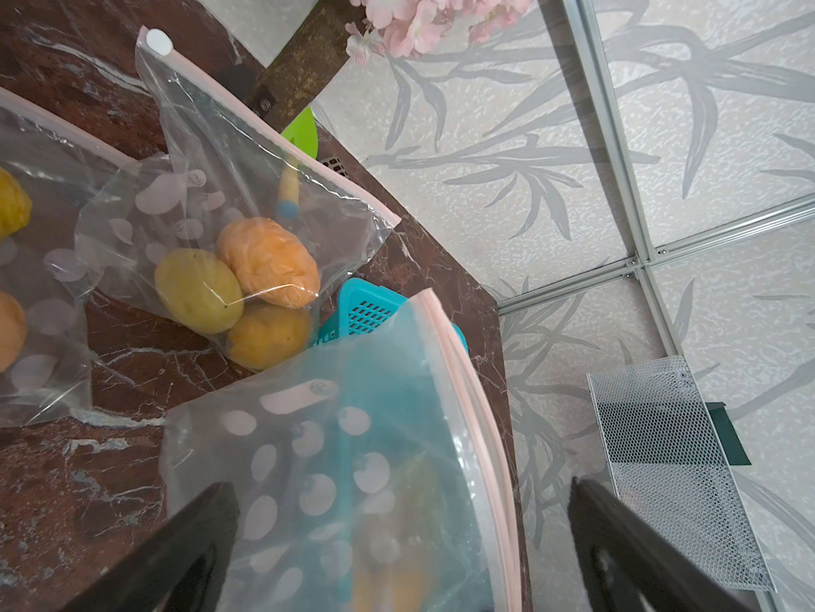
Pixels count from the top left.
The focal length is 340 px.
TCP move to the bag located at (x=298, y=207) (L/R, U/D, F/B) (m; positive means right and down and forward) = [-0.103, -0.015, 0.281]
the yellow potato located at (x=196, y=283) fingertip range (m) = 0.238
fingertips → the teal basket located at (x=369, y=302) (m) = 0.306
